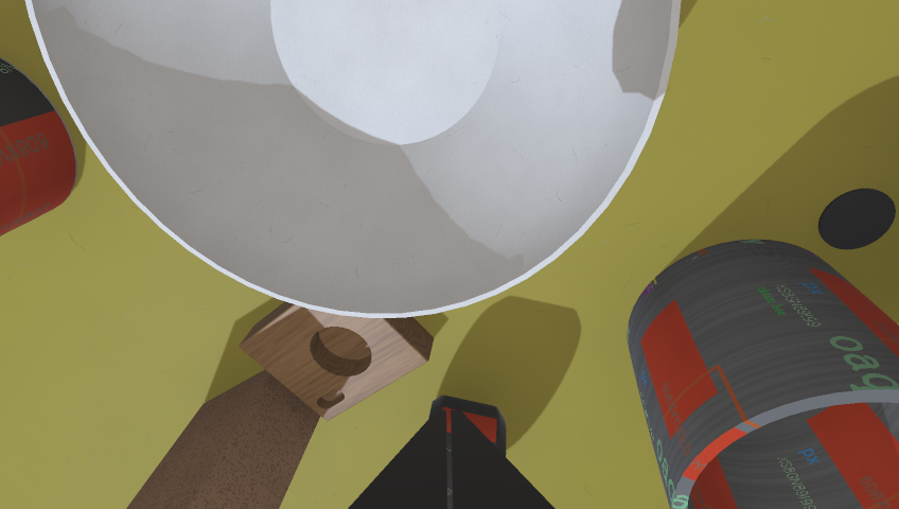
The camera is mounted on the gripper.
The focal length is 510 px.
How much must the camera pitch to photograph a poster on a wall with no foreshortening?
60°

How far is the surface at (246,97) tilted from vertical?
46°

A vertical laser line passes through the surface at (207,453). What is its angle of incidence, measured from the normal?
90°

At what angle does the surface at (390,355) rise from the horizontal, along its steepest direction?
0°

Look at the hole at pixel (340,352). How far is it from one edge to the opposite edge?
0.03 m

